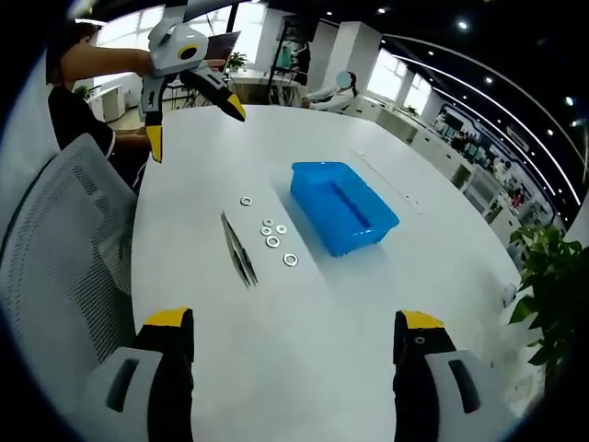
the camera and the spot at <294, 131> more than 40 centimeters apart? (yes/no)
yes
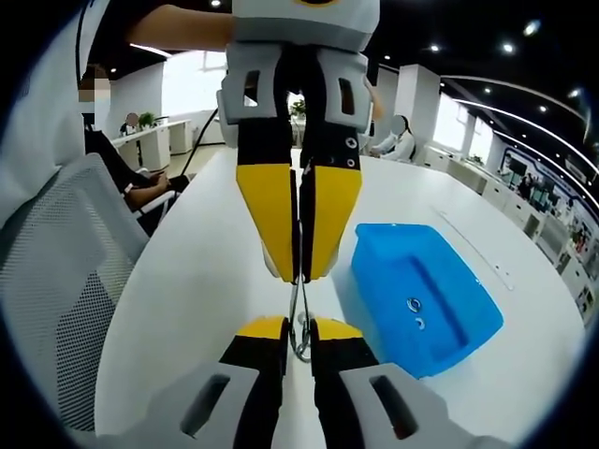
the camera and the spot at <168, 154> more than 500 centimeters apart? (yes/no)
no
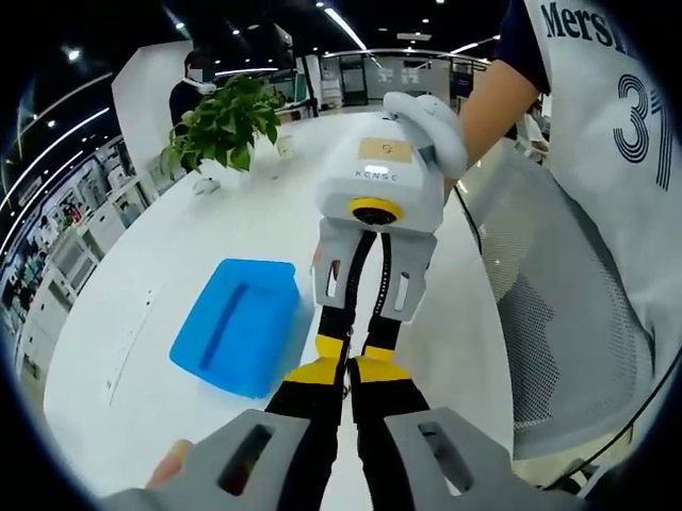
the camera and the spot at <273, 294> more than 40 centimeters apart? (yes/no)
no
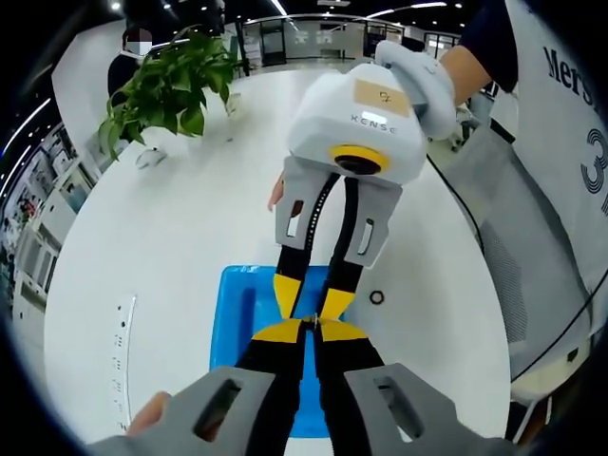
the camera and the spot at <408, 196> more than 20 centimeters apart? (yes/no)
yes
